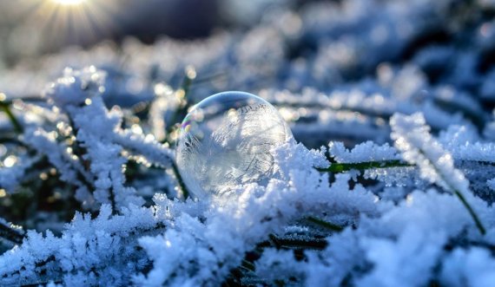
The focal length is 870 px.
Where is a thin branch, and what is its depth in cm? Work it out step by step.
Position in the image: (362, 166)
Edges: (316, 169), (413, 165)
Size in the image = sqrt((413 - 316)^2 + (169 - 165)^2) = 97 px
Actual size ≈ 3.0 cm
Depth = focal length * actual size / size in the image = 870 * 3.0 / 97 = 26.9 cm
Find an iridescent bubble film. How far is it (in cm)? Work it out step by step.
Position in the image: (228, 142)
Edges: (181, 176), (275, 108)
Size in the image = sqrt((275 - 181)^2 + (176 - 108)^2) = 116 px
Actual size ≈ 3.8 cm
Depth = focal length * actual size / size in the image = 870 * 3.8 / 116 = 28.5 cm
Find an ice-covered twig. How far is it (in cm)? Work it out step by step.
Position in the image: (431, 158)
Edges: (394, 114), (485, 231)
Size in the image = sqrt((485 - 394)^2 + (231 - 114)^2) = 148 px
Actual size ≈ 3.8 cm
Depth = focal length * actual size / size in the image = 870 * 3.8 / 148 = 22.3 cm
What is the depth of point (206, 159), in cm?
28.0
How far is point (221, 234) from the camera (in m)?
0.222
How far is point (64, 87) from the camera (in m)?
0.303
